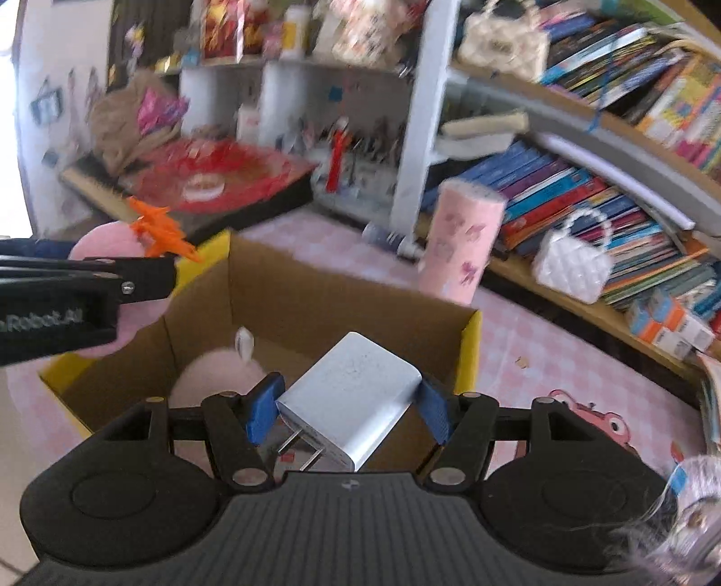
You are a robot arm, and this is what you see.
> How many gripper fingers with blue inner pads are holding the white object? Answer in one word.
Two
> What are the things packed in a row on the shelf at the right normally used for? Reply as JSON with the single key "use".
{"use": "reading"}
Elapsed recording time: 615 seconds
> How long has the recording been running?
The recording has been running for 615 seconds.
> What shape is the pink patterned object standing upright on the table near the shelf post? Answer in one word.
Cylinder
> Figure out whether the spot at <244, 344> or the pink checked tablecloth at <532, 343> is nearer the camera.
the spot at <244, 344>
